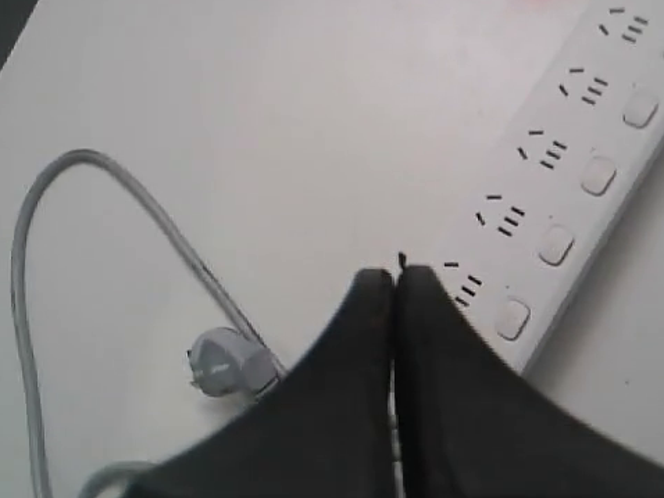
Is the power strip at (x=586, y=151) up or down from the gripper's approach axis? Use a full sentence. For pointing at the power strip at (x=586, y=151), the required vertical shift in the gripper's own frame is down.
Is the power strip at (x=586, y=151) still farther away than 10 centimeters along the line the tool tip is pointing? yes
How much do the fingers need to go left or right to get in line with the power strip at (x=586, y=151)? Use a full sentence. Centering the tool tip on the power strip at (x=586, y=151) calls for a sideways translation of 9.8 centimeters to the right.
